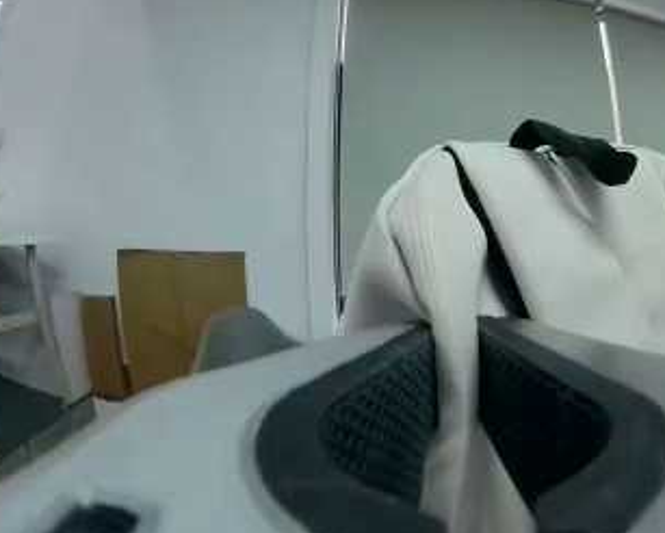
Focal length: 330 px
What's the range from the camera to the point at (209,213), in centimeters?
152.6 cm.
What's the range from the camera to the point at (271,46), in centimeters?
136.9 cm.
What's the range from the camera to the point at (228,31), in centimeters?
137.7 cm.
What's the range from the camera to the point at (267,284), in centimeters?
155.7 cm.
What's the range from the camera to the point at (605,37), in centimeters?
127.4 cm.
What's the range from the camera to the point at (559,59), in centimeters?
136.3 cm.
